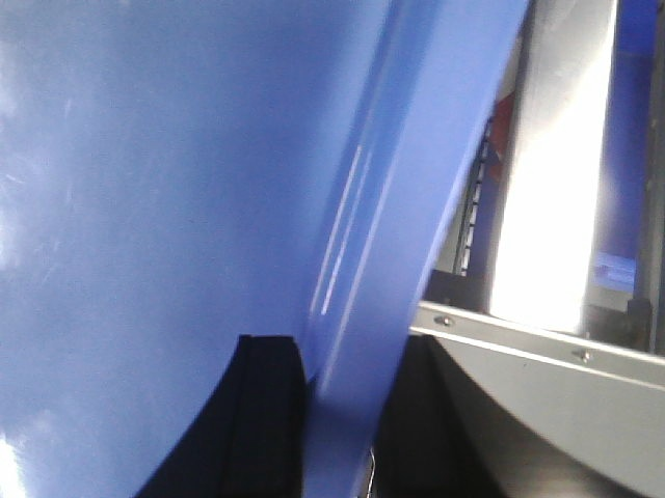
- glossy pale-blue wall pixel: [156, 156]
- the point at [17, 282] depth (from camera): 6.5 inches
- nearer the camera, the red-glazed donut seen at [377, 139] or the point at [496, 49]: not found
